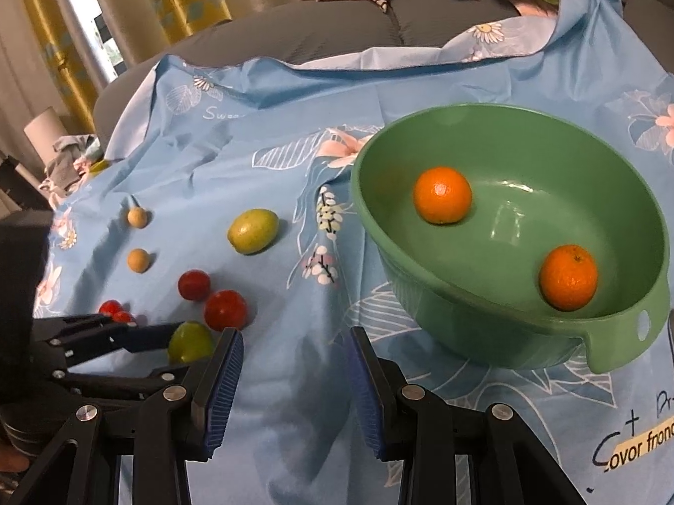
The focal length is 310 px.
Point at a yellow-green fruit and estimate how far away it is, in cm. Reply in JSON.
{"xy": [254, 230], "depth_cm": 25.1}
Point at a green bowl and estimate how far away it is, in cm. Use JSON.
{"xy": [548, 185], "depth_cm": 18.8}
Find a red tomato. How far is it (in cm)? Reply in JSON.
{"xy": [224, 311], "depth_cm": 20.3}
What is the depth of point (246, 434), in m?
0.141
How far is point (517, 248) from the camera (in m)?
0.185
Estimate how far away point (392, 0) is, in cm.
42.7
